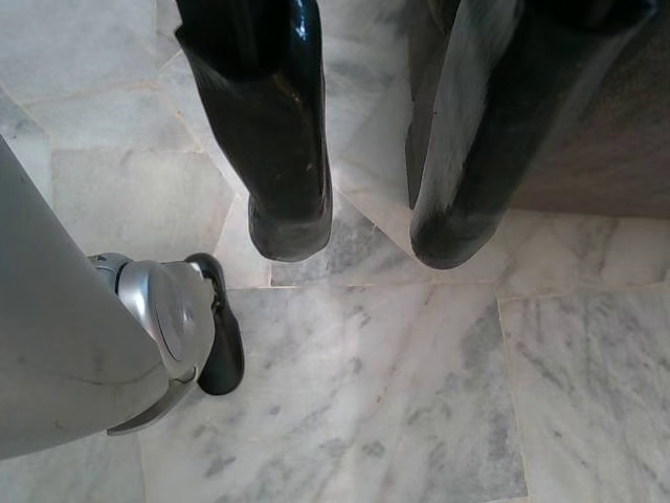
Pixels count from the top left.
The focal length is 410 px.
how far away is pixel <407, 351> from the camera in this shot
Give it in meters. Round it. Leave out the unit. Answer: 0.61
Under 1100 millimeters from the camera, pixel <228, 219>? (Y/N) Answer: Y
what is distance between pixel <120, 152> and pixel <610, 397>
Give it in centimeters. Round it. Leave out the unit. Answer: 85
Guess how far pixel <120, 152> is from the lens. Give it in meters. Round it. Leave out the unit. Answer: 0.61
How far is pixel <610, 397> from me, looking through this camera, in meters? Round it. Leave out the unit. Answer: 0.65
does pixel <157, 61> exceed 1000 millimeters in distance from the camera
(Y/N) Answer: N
